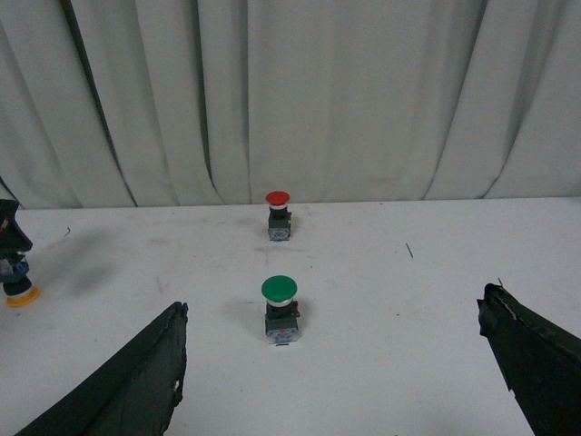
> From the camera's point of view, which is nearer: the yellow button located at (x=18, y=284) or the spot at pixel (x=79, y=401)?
spot at pixel (x=79, y=401)
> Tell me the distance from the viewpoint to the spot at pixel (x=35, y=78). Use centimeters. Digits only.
54.7
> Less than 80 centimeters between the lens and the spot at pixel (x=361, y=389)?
yes
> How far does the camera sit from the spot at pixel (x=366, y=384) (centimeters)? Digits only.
36.5
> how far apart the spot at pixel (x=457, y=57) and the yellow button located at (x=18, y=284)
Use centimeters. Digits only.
69.3
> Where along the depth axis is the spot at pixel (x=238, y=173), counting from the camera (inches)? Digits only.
25.8
